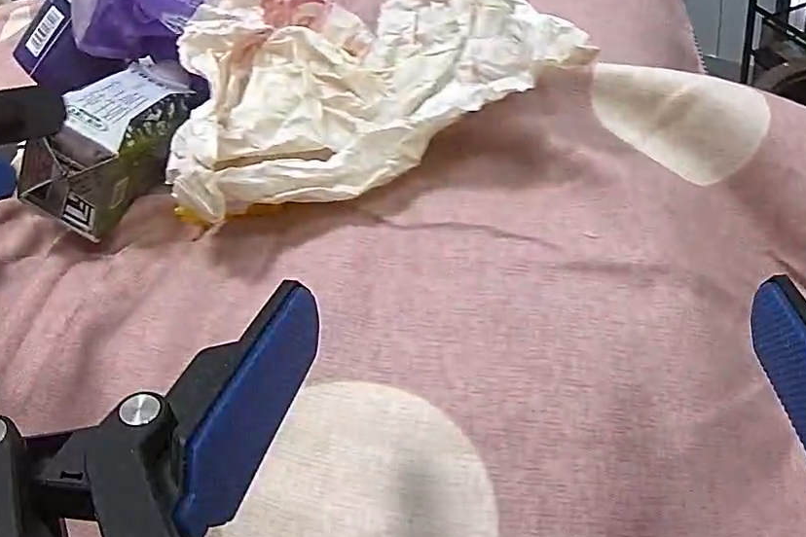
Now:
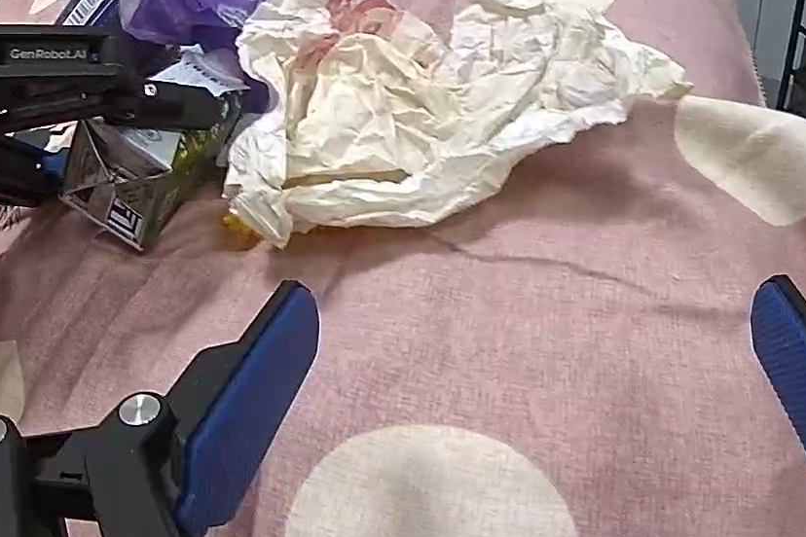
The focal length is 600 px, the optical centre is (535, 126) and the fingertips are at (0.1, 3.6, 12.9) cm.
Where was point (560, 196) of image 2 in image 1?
[479, 165]
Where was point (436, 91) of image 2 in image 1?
[362, 75]
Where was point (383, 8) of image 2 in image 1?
[313, 2]
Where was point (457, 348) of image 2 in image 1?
[379, 311]
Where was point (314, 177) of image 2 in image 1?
[246, 158]
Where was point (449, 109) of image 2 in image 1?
[374, 91]
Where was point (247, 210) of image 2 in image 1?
[184, 191]
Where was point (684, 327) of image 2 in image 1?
[597, 282]
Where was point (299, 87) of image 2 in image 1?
[235, 80]
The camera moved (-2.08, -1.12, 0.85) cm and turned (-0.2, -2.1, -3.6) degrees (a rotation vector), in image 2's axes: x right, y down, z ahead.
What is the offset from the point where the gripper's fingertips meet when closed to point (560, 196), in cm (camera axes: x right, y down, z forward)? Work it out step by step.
Same point in image 1: (479, 165)
Lens distortion: small
Without the rotation = (479, 165) rotated by (0.2, 2.1, 3.6) degrees = (499, 160)
Shift in x = 499 - 560 = -61 px
Pixels from centre = 499 - 535 = -36 px
Depth = (focal length * move right - pixels from centre * move ahead) / shift = (600 * (-2.08) - (-36) * 0.85) / (-61) = (-1248 - (-30.6)) / (-61) = -1217.4 / (-61) = 20.0 cm
Right of the camera = (x - centre x) * depth / focal length = (560 - 535) * 20.0 / 600 = 0.8 cm
Down from the camera = (y - centre y) * depth / focal length = (196 - 126) * 20.0 / 600 = 2.3 cm
From the fingertips = (right, down, depth) - fingertips = (0.8, 2.3, 20.0) - (0.1, 3.6, 12.9) = (0.7, -1.3, 7.1) cm
Would closing now pinch that exact spot? no
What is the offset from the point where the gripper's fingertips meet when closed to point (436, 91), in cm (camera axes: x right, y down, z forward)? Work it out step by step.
Same point in image 1: (362, 75)
Lens distortion: too large to triangulate
Depth by eye: about 21.5 cm
Right of the camera = (x - centre x) * depth / focal length = (436 - 535) * 21.5 / 600 = -3.5 cm
Down from the camera = (y - centre y) * depth / focal length = (91 - 126) * 21.5 / 600 = -1.3 cm
From the fingertips = (right, down, depth) - fingertips = (-3.5, -1.3, 21.5) - (0.1, 3.6, 12.9) = (-3.6, -4.9, 8.6) cm
Would closing now pinch that exact spot? no
